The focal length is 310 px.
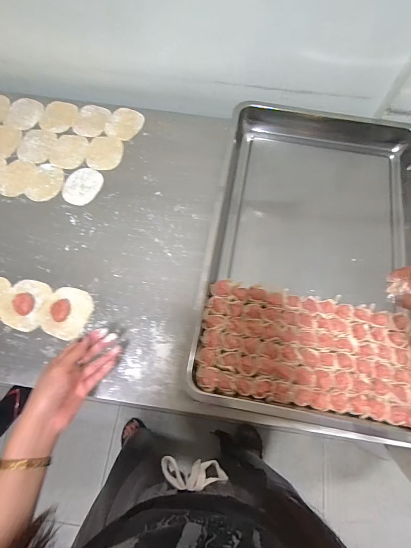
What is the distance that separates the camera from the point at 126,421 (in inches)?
46.65

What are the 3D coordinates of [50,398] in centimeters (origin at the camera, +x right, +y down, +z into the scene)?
(-18.7, 15.0, 37.7)

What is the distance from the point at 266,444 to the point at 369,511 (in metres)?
0.415

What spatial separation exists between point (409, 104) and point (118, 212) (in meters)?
0.618

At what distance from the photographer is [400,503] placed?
110.1 centimetres

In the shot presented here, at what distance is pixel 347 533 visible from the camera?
1.075 m

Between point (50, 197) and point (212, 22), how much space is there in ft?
1.800

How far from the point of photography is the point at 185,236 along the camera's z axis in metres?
0.586

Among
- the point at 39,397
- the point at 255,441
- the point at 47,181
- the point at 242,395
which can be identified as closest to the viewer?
the point at 39,397

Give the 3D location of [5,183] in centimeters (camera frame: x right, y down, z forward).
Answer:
(-39.5, -17.8, 61.7)

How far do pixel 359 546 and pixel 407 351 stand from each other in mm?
1011

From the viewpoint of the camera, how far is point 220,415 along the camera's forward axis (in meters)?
0.502

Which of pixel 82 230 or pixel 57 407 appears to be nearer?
pixel 57 407

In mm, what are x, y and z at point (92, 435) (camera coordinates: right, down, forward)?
(-417, 598, 1156)

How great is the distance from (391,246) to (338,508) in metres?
1.025

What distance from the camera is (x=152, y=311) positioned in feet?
1.765

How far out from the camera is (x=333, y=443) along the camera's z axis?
3.810ft

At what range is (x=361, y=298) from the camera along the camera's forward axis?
536 mm

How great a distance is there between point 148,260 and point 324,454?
1.051 m

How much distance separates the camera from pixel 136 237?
1.927 feet

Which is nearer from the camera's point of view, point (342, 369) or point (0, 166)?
point (342, 369)

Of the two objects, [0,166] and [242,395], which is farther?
[0,166]

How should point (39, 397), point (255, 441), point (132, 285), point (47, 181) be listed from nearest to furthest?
1. point (39, 397)
2. point (132, 285)
3. point (47, 181)
4. point (255, 441)
